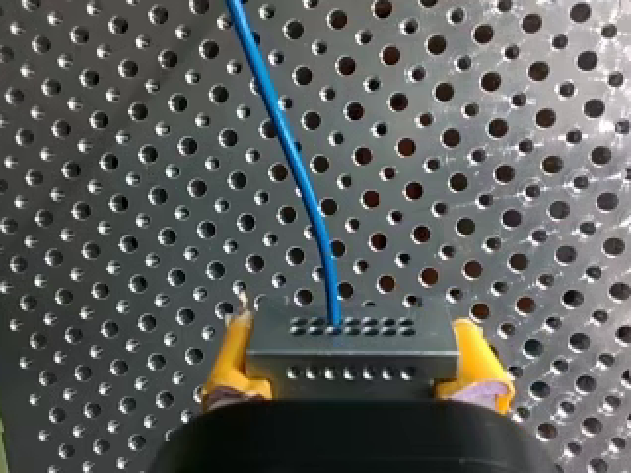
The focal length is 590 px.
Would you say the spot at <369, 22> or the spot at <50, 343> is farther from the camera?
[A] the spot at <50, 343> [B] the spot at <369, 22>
A
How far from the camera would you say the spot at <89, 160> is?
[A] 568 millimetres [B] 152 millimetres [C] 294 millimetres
C
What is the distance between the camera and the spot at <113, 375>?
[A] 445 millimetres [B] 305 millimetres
B
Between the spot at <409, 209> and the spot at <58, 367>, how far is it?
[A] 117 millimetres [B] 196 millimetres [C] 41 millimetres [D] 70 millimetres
B
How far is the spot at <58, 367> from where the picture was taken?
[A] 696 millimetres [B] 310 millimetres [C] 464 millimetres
B
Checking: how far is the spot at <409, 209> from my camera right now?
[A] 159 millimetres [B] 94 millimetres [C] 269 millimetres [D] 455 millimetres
C
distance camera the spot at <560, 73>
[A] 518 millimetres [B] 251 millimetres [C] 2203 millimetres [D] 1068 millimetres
B
